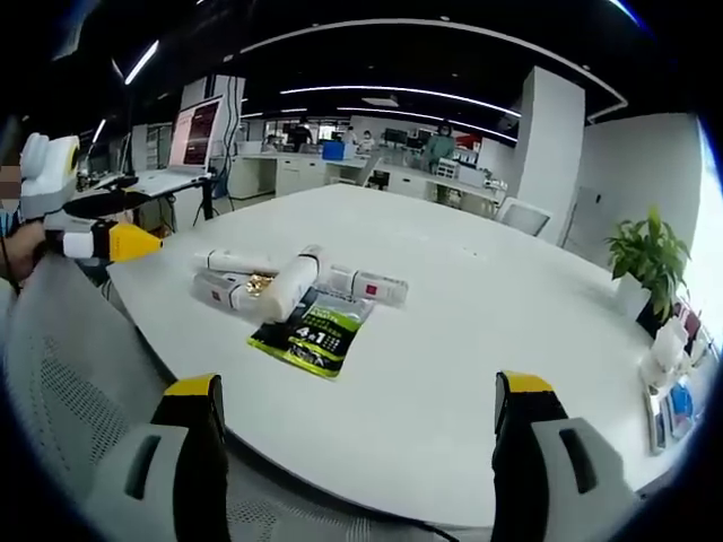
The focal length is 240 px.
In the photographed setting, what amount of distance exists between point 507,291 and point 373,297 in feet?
0.959

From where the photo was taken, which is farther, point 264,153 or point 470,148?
point 470,148

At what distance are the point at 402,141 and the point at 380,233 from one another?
4956 millimetres

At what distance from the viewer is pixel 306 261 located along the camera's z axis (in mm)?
355

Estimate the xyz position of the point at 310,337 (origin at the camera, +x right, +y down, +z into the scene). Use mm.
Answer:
(-56, 76, 265)

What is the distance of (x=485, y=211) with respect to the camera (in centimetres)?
352.5

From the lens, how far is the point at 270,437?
15.6 cm

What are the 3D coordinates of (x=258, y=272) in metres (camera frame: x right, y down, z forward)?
(-0.165, 0.003, 0.368)

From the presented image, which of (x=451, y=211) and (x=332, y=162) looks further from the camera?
(x=332, y=162)

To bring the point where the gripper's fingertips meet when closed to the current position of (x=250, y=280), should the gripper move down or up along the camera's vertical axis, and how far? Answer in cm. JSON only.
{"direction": "up", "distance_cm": 4.0}

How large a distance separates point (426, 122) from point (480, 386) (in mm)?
5620

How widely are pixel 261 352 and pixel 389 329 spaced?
0.161 m

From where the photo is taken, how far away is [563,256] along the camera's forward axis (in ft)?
2.426

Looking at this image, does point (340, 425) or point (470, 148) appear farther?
point (470, 148)

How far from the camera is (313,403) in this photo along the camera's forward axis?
19.5cm

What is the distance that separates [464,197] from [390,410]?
169.45 inches

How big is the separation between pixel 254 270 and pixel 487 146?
17.928 ft

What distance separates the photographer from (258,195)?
3.476 meters

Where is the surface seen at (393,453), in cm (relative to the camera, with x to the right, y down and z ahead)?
(3.0, 15.5, 15.7)

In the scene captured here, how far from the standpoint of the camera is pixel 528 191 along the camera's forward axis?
1.914m

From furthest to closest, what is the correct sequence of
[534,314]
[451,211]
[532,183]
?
[532,183], [451,211], [534,314]

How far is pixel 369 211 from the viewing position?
773 millimetres

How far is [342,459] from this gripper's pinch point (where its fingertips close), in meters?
0.103

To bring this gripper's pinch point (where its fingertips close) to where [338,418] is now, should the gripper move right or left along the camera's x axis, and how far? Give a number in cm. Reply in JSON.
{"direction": "left", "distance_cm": 2.9}

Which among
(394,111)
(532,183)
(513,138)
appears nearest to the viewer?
(532,183)

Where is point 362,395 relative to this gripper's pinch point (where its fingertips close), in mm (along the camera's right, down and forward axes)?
(-8, 66, 82)

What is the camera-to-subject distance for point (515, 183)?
2.061 m
